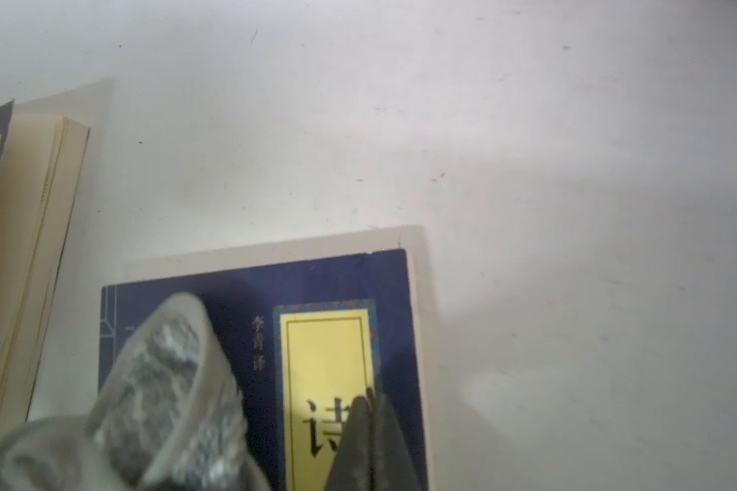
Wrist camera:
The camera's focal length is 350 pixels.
- Q: in the tool frame, how should the end effector translate to align with the yellow label near (x=327, y=358) (centimetres)?
- Correction is 1 cm left and 0 cm up.
- Is the book near (x=313, y=306) at a distance of less than 6 cm from the tips of the gripper fingers? (yes/no)
- yes
